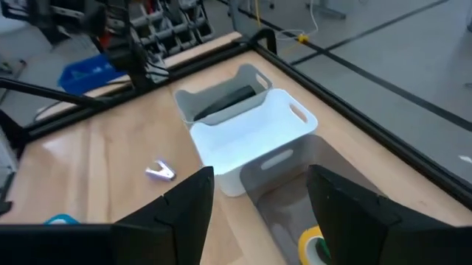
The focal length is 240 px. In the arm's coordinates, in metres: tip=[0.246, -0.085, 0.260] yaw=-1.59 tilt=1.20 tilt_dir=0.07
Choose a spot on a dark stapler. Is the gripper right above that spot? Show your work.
Dark stapler: pixel (224, 99)
Spot straight below the gripper: below the image
Error right in the image ~ -0.083 m
Error up in the image ~ 0.363 m
Image right, in the arm's axes = (cos(yaw), sin(yaw)) = (cos(-1.59), sin(-1.59)) = (-0.019, -1.000)
Image up, in the arm's axes = (-sin(yaw), cos(yaw)) = (1.000, -0.019)
Move = error right * image right + error up * image up = -0.083 * (-0.019, -1.000) + 0.363 * (1.000, -0.019) = (0.365, 0.076) m
Target = tip + move = (0.246, -0.085) + (0.365, 0.076) = (0.611, -0.009) m
Length of the move = sqrt(0.365**2 + 0.076**2) = 0.373 m
Lined up (within 0.02 m)? 0.373 >= 0.02, so no
